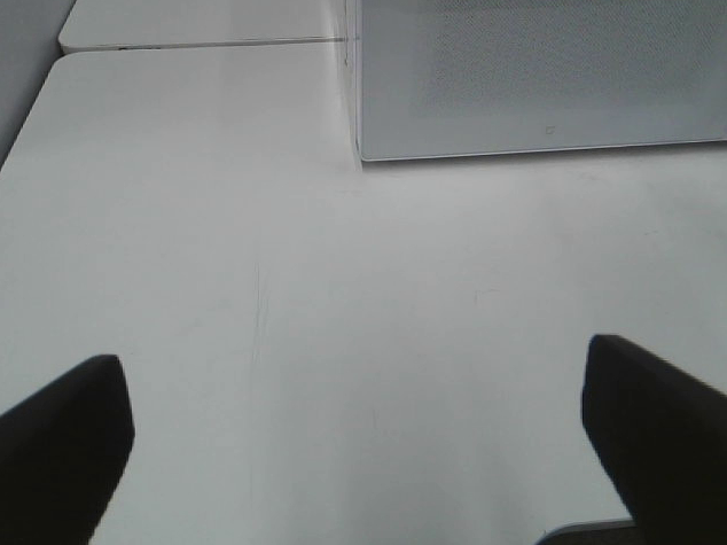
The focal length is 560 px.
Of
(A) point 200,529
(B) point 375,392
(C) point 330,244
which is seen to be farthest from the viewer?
(C) point 330,244

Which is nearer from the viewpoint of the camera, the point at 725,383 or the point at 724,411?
the point at 724,411

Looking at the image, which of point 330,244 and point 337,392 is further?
point 330,244

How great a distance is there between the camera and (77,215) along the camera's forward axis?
504 mm

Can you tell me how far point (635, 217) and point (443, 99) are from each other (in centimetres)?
19.9

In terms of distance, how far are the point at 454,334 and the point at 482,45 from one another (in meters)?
0.224

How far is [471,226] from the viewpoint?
0.494 m

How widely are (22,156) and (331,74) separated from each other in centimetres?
32.7

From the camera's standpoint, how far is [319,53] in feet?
2.152

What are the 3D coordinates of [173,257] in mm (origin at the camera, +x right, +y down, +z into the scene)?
(-159, -13, 475)

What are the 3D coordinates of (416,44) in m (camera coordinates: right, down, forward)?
(0.041, -0.175, 0.429)

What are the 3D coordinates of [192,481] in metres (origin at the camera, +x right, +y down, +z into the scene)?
(-0.109, 0.132, 0.368)

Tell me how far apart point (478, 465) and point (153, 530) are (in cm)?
20.5

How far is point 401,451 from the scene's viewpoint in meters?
0.378

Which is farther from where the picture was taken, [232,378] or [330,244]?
[330,244]

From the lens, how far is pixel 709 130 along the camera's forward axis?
52.8cm

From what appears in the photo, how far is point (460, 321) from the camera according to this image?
1.434 feet

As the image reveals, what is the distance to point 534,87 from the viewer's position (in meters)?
0.472

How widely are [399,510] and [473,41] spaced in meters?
0.338

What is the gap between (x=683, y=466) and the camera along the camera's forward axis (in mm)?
91

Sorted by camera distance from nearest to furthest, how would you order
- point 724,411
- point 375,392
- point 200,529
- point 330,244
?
point 724,411 < point 200,529 < point 375,392 < point 330,244

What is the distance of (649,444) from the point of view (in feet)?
0.331

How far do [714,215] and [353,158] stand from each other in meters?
0.326
